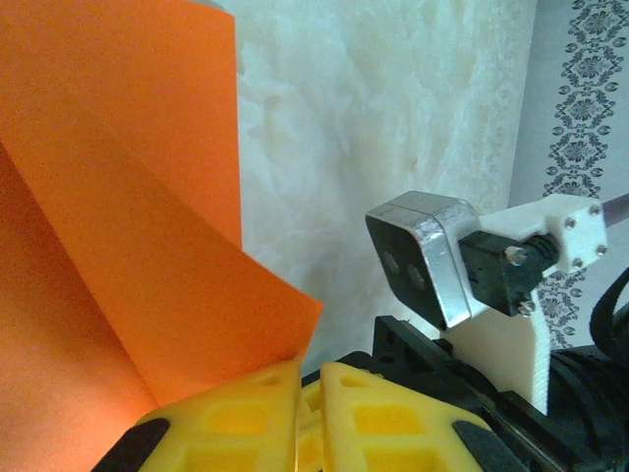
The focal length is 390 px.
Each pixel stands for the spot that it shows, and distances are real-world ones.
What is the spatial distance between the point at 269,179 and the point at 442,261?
64mm

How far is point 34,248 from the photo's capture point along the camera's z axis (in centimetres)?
7.8

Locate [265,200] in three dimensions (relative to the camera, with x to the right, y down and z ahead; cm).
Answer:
(-1.5, -1.4, 13.5)

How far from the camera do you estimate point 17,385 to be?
0.262ft

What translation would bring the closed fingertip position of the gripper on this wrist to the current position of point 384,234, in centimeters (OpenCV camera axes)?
(2.7, -3.6, 4.6)

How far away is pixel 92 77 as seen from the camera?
8.3 cm

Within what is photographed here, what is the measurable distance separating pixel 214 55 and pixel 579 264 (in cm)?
12.7

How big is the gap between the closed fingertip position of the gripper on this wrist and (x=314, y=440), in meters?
0.046

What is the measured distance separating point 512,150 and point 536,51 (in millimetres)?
196

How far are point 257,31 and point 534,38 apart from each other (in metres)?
0.638

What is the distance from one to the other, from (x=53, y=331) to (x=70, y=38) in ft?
0.202

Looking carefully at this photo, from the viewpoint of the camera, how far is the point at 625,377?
0.158 m

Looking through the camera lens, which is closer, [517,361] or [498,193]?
[517,361]

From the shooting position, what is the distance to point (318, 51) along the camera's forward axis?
0.484ft

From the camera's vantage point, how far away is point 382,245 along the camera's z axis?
0.147 meters

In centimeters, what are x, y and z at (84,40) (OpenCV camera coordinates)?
(-4.7, -4.2, 8.0)

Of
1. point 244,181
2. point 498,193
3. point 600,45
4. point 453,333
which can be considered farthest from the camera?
point 600,45

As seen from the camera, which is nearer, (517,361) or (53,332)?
(53,332)

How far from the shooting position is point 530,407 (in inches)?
5.00

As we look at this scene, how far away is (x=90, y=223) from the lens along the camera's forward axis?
75 mm

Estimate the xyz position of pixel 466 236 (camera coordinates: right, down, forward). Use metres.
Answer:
(0.050, -0.001, 0.121)

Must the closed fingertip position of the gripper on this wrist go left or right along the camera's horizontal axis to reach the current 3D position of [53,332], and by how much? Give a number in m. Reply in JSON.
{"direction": "left", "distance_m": 0.056}

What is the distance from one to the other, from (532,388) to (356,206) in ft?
0.339

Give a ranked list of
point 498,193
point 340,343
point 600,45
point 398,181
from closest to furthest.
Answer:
point 340,343 → point 398,181 → point 498,193 → point 600,45

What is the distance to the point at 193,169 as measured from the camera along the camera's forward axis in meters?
0.107

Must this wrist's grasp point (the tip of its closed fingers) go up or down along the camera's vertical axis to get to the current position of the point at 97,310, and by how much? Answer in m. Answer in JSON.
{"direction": "up", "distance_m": 0.018}

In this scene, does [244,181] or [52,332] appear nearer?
[52,332]
